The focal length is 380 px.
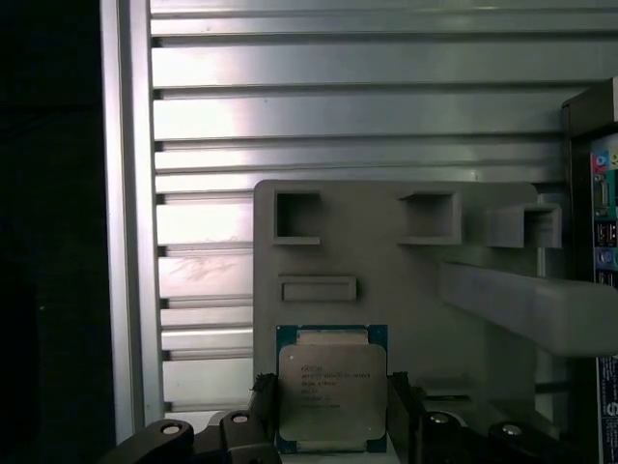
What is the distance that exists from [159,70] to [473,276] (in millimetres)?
269

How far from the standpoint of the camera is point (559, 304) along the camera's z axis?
0.153m

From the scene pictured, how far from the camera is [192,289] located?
29.1 centimetres

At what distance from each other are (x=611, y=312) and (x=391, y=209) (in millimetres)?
157

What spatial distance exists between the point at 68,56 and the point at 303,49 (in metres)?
1.110

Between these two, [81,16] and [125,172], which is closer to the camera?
[125,172]

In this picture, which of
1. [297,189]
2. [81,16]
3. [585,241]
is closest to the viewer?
[297,189]

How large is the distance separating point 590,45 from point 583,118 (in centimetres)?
7.7

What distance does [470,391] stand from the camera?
0.883 ft

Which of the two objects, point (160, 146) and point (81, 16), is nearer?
point (160, 146)

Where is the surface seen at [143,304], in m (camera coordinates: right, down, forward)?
(-0.125, 0.051, 0.290)

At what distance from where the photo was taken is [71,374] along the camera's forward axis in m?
1.106

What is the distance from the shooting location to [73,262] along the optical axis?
110.4 cm

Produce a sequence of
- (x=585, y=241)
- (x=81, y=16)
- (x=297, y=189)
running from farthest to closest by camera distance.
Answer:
(x=81, y=16) > (x=585, y=241) > (x=297, y=189)

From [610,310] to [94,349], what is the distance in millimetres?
1246

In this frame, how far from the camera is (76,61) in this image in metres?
1.084

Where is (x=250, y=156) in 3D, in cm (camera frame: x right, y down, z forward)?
(-4.4, -6.2, 29.2)

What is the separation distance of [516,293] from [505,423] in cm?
9.3

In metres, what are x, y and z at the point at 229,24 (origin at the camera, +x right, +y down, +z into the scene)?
(-0.060, -0.162, 0.290)

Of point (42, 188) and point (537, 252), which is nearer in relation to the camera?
point (537, 252)

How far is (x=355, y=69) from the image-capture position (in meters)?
0.292

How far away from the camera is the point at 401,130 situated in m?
0.294

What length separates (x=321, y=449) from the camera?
15.2cm
